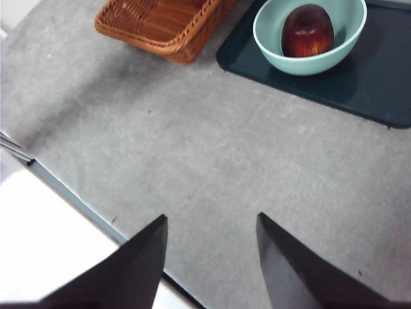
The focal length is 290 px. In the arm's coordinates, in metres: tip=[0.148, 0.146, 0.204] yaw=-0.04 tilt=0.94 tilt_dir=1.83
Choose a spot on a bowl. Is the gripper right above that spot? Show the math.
Bowl: pixel (308, 65)
Where the gripper would land: (281, 275)
Gap right in the picture: about 0.057 m
Gap up in the picture: about 0.198 m
Picture right, in the arm's axes = (cos(yaw), sin(yaw)) = (cos(-0.04), sin(-0.04)) = (0.999, -0.040)
Picture up, in the arm's axes = (-sin(yaw), cos(yaw)) = (0.040, 0.999)
Move = gap right * picture right + gap up * picture up = 0.057 * (0.999, -0.040) + 0.198 * (0.040, 0.999) = (0.065, 0.196) m
Target = tip + move = (0.148, 0.146) + (0.065, 0.196) = (0.213, 0.342) m
Distance to move = sqrt(0.065^2 + 0.196^2) = 0.206 m
Lined up (within 0.02 m)? 0.206 >= 0.02, so no
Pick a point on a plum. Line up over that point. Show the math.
Plum: pixel (307, 30)
Where the gripper would land: (281, 275)
Gap right in the picture: about 0.063 m
Gap up in the picture: about 0.236 m
Picture right, in the arm's axes = (cos(yaw), sin(yaw)) = (cos(-0.04), sin(-0.04)) = (0.999, -0.040)
Picture up, in the arm's axes = (-sin(yaw), cos(yaw)) = (0.040, 0.999)
Move = gap right * picture right + gap up * picture up = 0.063 * (0.999, -0.040) + 0.236 * (0.040, 0.999) = (0.072, 0.233) m
Target = tip + move = (0.148, 0.146) + (0.072, 0.233) = (0.220, 0.379) m
Distance to move = sqrt(0.072^2 + 0.233^2) = 0.244 m
Lined up before the move (within 0.02 m)? 0.244 >= 0.02, so no
